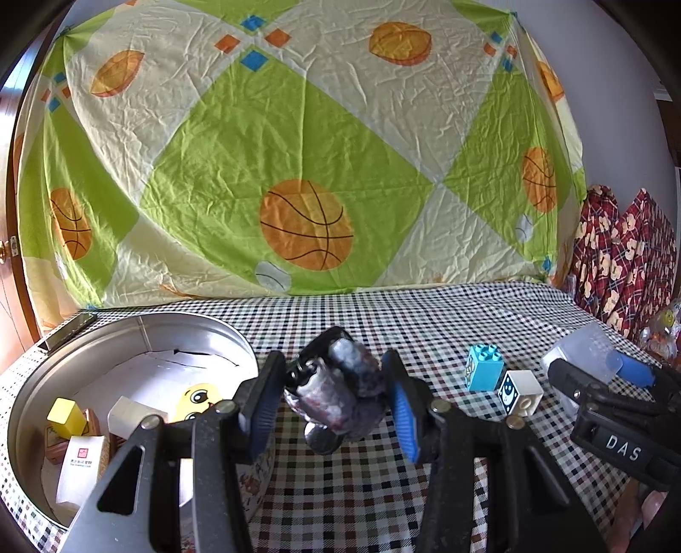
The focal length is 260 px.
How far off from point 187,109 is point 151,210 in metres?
0.190

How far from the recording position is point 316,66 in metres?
0.317

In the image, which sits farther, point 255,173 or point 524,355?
point 255,173

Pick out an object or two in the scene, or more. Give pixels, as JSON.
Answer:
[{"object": "plain pale wall", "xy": [616, 106]}]

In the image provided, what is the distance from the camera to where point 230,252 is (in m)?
0.428

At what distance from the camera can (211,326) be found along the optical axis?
0.251 meters

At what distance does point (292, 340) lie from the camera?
0.343m

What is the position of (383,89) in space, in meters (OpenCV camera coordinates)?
(0.088, -0.351, 0.347)

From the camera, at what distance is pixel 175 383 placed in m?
0.234

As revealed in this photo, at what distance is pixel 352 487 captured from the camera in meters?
0.145

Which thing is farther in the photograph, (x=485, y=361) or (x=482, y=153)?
(x=482, y=153)

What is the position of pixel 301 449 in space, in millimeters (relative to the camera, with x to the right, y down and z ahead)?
(-25, 127, 179)

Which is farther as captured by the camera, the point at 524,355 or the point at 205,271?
the point at 205,271

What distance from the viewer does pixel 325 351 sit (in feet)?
0.293

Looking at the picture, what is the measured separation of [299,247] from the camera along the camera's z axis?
1.430ft

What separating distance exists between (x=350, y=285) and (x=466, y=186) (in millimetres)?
305

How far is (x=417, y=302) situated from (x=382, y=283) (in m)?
0.080

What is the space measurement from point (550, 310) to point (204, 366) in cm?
60.4
